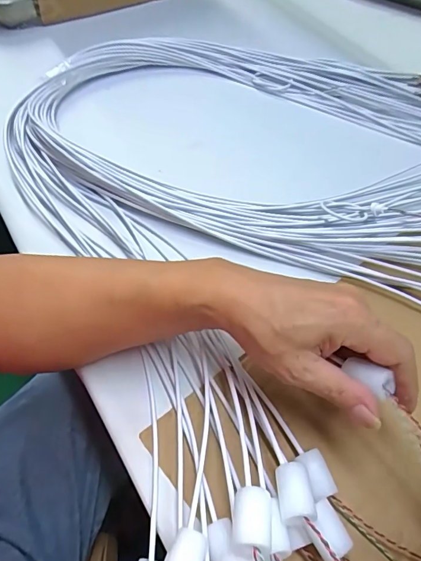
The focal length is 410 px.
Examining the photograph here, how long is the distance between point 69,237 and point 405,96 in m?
0.497

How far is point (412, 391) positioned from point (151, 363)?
0.207 meters

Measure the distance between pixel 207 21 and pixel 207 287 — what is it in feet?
2.335

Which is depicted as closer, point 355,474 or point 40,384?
point 355,474

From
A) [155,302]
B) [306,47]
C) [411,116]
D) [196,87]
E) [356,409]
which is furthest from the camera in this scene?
[306,47]

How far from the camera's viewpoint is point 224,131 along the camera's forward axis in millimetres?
661

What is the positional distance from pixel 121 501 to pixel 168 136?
58.6 cm

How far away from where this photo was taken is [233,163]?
2.213ft

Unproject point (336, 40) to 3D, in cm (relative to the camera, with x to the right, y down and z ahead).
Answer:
(23.1, -43.3, 75.3)

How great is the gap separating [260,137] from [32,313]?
0.474 m

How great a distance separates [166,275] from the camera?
296mm

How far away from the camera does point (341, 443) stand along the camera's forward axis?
305mm

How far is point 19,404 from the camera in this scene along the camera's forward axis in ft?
1.544

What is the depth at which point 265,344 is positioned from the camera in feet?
0.832

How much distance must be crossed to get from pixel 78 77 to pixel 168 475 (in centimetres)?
53.6

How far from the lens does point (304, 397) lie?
325 millimetres

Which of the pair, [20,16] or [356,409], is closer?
[356,409]

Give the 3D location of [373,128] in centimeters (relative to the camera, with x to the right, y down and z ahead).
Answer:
(22.9, -21.1, 56.9)

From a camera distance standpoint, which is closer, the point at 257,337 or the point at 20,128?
the point at 257,337

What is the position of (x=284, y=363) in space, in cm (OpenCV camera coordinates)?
(4.7, 5.3, 25.1)

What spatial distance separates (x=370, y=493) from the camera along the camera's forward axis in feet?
0.936

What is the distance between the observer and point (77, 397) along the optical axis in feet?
1.576

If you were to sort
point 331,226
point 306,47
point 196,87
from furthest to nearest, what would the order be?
point 306,47 → point 196,87 → point 331,226
